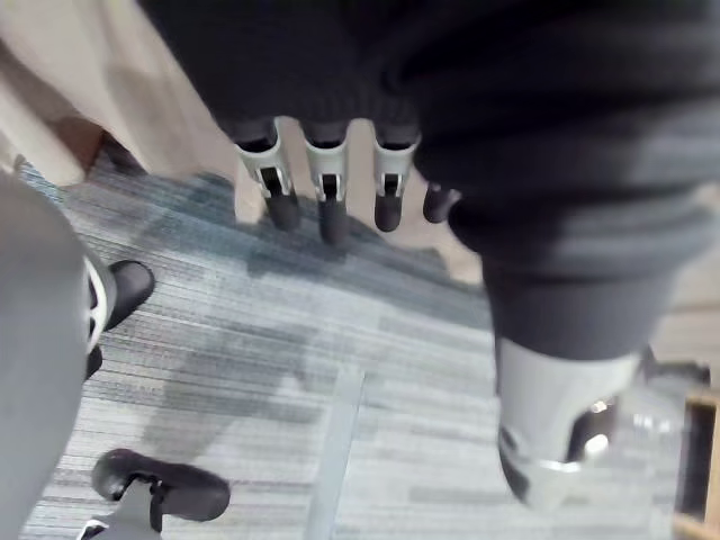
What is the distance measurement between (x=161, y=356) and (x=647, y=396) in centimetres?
122.6

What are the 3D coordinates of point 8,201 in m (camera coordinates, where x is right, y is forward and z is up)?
(-0.181, 0.168, 0.039)

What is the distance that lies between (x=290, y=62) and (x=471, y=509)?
2.739 ft

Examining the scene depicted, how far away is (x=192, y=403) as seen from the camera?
52.4 cm

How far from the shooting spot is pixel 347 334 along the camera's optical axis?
0.619 meters

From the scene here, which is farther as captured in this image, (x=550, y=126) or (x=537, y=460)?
(x=537, y=460)

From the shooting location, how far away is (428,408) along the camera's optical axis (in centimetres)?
66.8

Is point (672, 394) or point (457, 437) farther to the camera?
point (672, 394)

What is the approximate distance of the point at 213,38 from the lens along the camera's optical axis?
0.194 feet

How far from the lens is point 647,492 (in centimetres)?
94.0

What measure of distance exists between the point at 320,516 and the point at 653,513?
0.987 m

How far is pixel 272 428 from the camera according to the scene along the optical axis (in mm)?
564

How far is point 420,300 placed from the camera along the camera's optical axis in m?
0.681

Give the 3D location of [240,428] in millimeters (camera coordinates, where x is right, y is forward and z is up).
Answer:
(-207, 547, -237)

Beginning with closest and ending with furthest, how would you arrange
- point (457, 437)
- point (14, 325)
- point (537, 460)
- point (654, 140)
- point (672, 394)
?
point (654, 140)
point (537, 460)
point (14, 325)
point (457, 437)
point (672, 394)

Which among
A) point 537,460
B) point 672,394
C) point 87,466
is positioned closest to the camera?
point 537,460

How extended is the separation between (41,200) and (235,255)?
14.23 inches

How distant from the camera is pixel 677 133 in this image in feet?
0.138

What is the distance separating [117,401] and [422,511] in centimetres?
55.6

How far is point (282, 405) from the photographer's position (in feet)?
1.877

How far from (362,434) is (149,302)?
416mm

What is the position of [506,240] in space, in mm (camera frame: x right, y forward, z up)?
(23, 57, 7)
